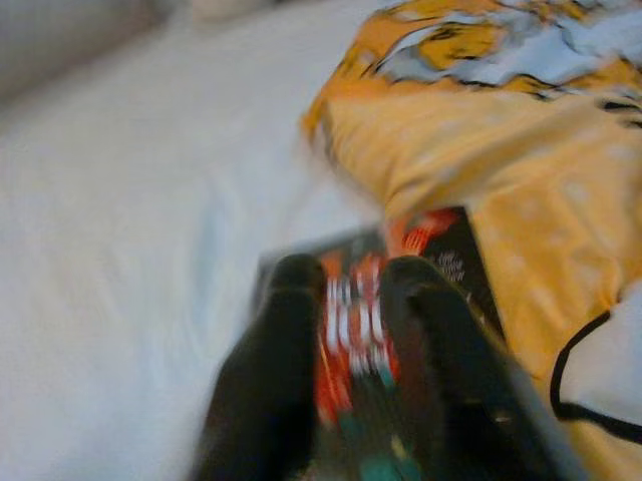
Taking depth into account, the book @ 442,242 and the surface at 416,134 are 0.084 meters apart.
The book @ 442,242 lies at roughly 0.230 meters from the camera.
From the camera's viewpoint, the closer of the surface at 189,374 and the surface at 509,76 is the surface at 189,374.
